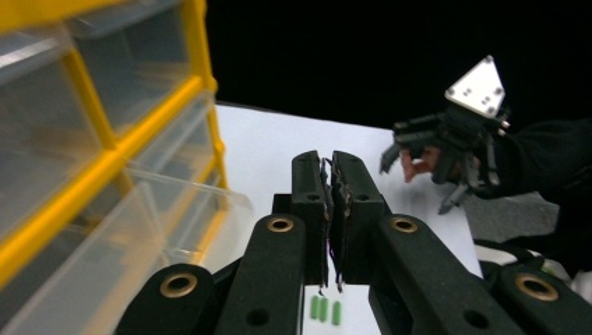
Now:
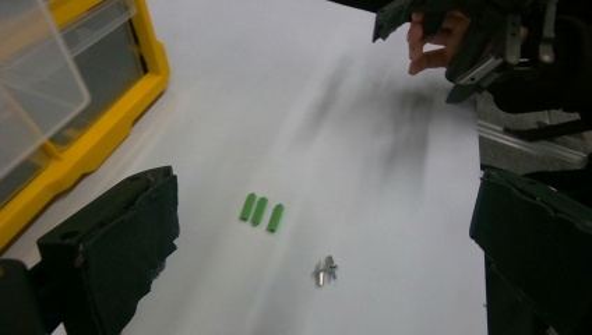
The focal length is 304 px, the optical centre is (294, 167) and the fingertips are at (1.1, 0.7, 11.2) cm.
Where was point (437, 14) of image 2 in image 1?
[418, 148]
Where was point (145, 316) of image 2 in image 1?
out of view
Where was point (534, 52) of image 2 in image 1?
[486, 176]
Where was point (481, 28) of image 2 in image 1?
[448, 156]
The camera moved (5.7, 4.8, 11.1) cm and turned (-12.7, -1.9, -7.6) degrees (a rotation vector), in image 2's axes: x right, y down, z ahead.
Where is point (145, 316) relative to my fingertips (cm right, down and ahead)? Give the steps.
Match in image 1: out of view, so can't triangulate
Depth by eye ≈ 19.9 cm
Right of the camera ≈ -9.8 cm
Down from the camera ≈ 9.9 cm
Offset = (right, down, depth) - fingertips = (-9.8, 9.9, 19.9) - (1.1, 0.7, 11.2) = (-10.9, 9.2, 8.7) cm
Between the fingers? no
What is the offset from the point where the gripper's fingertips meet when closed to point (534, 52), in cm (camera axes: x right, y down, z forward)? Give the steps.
Match in image 1: (486, 176)
Lens distortion: small
With the camera's turn undone = (486, 176) rotated by (12.7, 1.9, 7.6) degrees = (504, 135)
Parallax in y = 135 - 52 = 83 px
Pixels from centre = 135 - 167 = -32 px
Depth = (focal length · move down - pixels from centre · move ahead) / parallax = (304 · 4.8 - (-32) · 11.1) / 83 = (1459.2 - (-355.2)) / 83 = 1814.4 / 83 = 21.9 cm
Right of the camera ≈ 17.5 cm
Down from the camera ≈ -8.4 cm
Offset = (right, down, depth) - fingertips = (17.5, -8.4, 21.9) - (1.1, 0.7, 11.2) = (16.4, -9.1, 10.7) cm
Between the fingers? no
